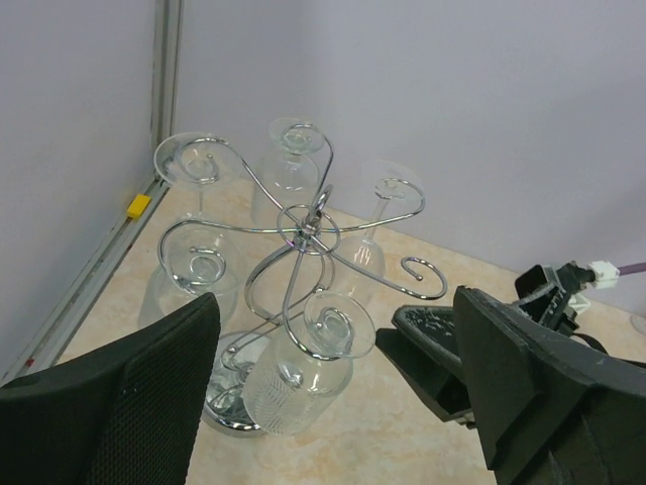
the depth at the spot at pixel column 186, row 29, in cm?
Approximately 69.7 cm.
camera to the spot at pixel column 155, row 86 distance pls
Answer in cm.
Maybe 73.8 cm.
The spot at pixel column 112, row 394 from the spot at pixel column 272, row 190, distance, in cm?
Around 38.1 cm.
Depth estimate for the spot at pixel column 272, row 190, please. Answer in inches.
It's 17.7 in away.
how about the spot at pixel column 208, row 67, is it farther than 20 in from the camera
yes
